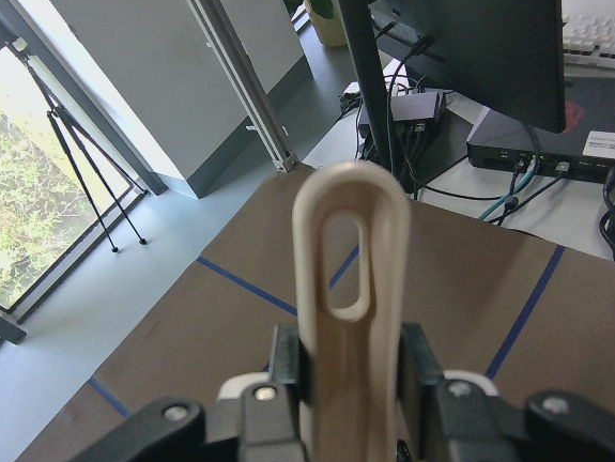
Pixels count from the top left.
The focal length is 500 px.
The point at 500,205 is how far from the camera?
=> About 0.732 metres.
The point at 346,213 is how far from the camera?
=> About 0.138 metres.
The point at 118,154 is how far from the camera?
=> About 2.150 metres.
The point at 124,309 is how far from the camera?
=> About 1.940 metres.
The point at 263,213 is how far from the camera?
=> About 0.821 metres.
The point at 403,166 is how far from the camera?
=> About 0.835 metres.
